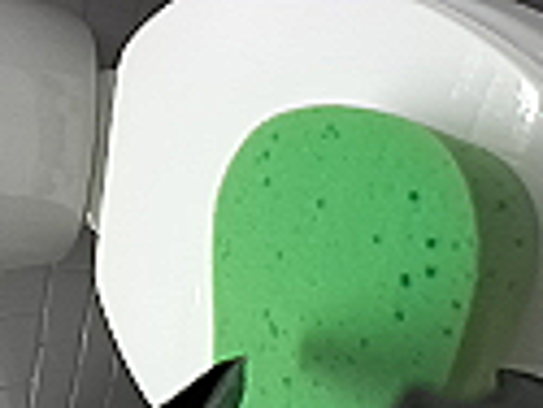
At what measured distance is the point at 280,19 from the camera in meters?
0.22

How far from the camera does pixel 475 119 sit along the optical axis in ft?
0.48

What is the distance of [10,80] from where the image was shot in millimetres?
361

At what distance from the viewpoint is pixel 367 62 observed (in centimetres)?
18.0

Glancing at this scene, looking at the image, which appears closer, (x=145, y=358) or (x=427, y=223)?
(x=427, y=223)

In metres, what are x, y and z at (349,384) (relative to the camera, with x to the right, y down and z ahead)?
(0.025, 0.057, 0.118)

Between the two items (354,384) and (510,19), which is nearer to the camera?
(354,384)

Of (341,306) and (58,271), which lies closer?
(341,306)

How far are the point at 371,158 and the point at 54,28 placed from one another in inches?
14.59

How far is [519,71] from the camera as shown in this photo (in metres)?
0.14

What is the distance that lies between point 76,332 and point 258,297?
784 millimetres

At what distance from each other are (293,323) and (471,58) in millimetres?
125

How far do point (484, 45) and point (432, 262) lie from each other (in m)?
0.10

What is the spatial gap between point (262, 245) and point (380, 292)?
0.05 m

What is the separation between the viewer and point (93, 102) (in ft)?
1.33

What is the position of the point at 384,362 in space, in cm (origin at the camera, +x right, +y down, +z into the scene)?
(3.3, 4.7, 10.9)

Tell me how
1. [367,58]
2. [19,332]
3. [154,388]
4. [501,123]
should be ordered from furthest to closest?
[19,332] > [154,388] > [367,58] > [501,123]

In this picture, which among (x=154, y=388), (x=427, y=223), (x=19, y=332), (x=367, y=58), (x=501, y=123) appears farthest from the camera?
(x=19, y=332)

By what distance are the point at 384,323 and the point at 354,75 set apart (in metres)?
0.12

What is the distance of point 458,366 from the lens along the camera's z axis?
0.10m

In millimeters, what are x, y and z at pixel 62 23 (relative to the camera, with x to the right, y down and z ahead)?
(-194, -168, 368)

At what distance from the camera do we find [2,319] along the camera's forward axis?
2.278ft

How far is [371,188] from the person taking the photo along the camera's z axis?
0.11 metres
